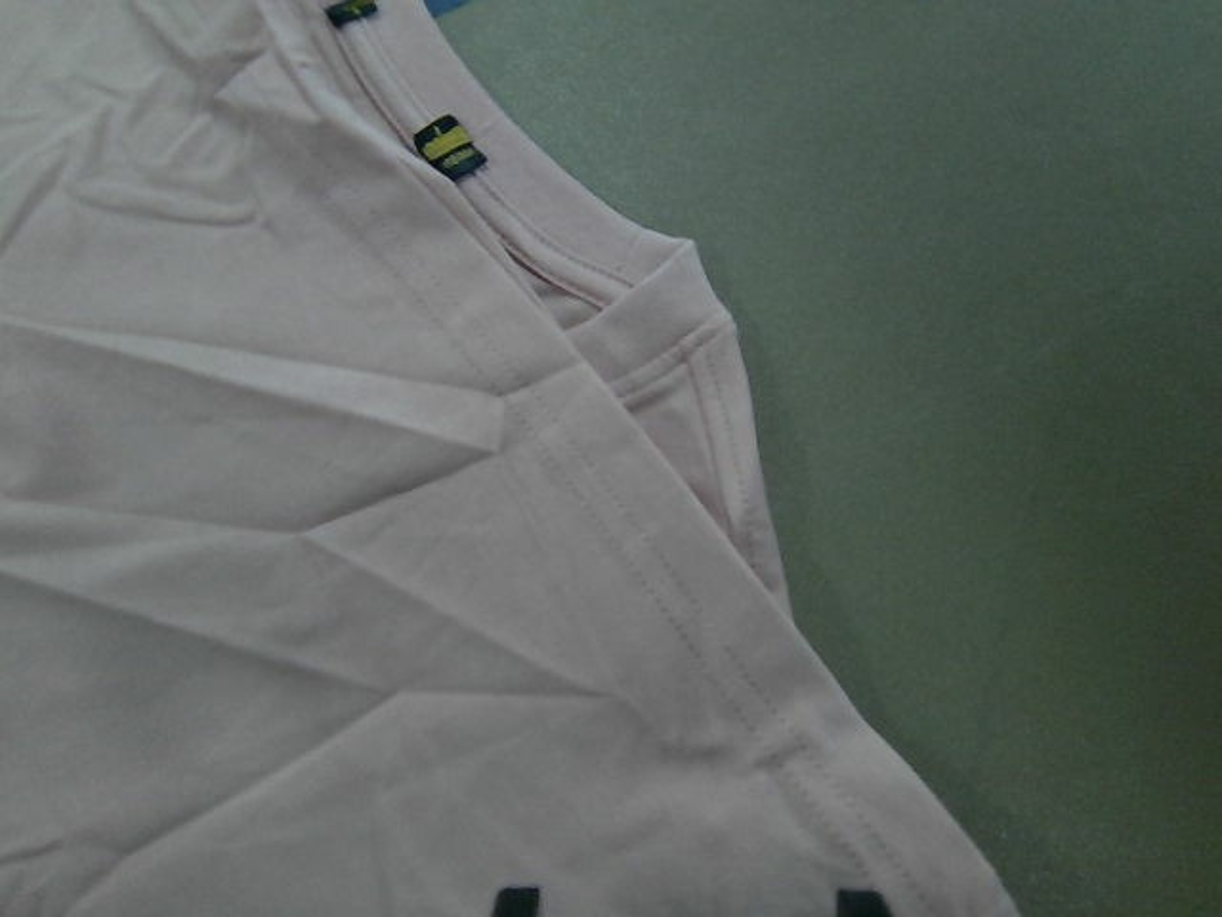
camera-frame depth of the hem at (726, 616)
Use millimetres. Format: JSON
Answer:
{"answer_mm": 182}
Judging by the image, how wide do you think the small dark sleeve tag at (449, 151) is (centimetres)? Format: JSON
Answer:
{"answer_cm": 1.2}
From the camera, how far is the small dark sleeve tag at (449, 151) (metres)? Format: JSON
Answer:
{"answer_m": 0.217}
